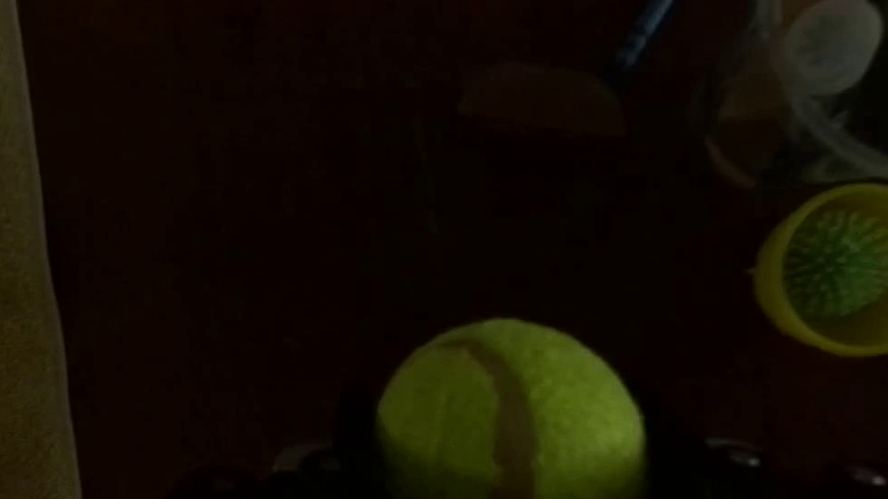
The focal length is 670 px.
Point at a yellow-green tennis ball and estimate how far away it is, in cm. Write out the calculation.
Pixel: (509, 416)
Endpoints: (379, 435), (644, 449)
Span in the image = √((644 - 379)² + (449 - 435)²) = 265 px
Actual span ≈ 5.3 cm
Distance = focal length × actual span / span in the image = 670 × 5.3 / 265 = 13.4 cm
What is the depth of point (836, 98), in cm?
16.1
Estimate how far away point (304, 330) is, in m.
0.279
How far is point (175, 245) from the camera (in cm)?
28.5
